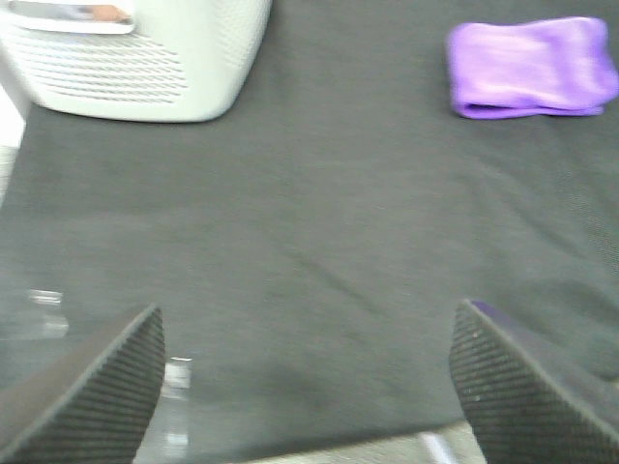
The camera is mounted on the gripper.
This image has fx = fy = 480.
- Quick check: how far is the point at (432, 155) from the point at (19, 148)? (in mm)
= 446
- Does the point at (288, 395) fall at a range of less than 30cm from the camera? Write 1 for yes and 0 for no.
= 0
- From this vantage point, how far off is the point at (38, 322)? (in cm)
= 40.2
